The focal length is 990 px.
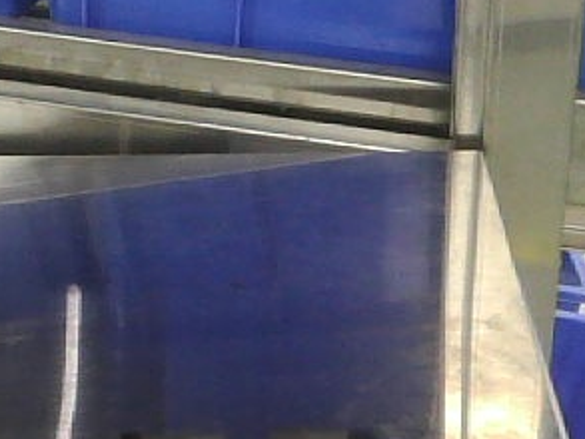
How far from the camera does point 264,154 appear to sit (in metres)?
0.52

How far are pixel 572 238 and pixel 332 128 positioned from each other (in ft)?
0.56

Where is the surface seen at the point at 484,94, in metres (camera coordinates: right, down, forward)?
(0.099, -0.065, 0.521)

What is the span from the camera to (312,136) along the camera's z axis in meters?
0.56

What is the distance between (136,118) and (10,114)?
7.2 cm

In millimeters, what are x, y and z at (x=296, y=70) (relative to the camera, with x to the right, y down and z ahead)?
(2, -86, 574)

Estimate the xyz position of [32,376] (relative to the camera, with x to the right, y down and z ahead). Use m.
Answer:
(-0.090, 0.054, 0.336)

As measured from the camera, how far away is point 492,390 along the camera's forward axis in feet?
1.08

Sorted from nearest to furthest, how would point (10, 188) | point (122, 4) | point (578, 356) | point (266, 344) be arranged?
1. point (266, 344)
2. point (10, 188)
3. point (122, 4)
4. point (578, 356)

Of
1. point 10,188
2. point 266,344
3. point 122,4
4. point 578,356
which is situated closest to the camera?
point 266,344

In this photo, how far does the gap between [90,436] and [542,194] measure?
0.32 metres

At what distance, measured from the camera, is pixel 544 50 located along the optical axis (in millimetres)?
514

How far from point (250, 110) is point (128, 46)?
8.0cm

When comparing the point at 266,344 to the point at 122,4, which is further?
the point at 122,4

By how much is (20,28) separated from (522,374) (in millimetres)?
368

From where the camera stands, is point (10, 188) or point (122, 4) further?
point (122, 4)

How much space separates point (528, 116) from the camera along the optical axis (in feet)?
1.73

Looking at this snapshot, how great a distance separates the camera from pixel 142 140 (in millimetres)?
570

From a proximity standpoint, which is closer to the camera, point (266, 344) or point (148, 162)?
point (266, 344)

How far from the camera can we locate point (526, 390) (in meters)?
0.33

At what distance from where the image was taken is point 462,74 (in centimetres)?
52.4

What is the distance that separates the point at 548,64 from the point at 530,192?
72 millimetres

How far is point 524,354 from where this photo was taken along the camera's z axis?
0.35 meters
